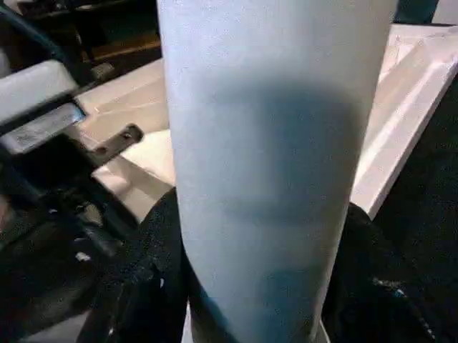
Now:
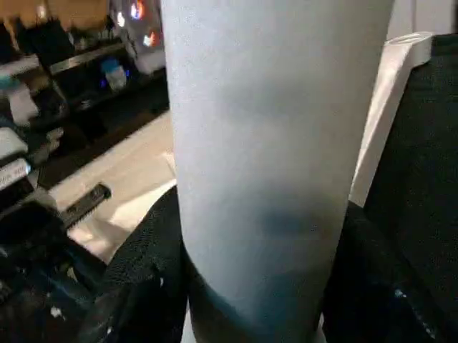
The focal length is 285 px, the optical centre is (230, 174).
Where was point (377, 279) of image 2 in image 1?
on the gripper
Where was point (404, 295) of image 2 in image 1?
on the gripper
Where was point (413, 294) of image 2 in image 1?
on the gripper
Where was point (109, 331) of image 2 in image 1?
on the gripper
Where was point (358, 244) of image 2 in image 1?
on the gripper
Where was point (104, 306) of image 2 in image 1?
on the gripper
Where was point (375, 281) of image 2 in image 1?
on the gripper
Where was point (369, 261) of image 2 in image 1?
on the gripper
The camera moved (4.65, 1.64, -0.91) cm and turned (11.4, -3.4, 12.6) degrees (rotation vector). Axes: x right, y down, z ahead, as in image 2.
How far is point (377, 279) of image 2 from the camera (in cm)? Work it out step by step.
Match in image 1: it moves with the camera, so can't triangulate
Depth ≈ 6.6 cm
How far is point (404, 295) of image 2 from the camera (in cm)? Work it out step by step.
Match in image 1: it moves with the camera, so can't triangulate
Depth ≈ 6.0 cm
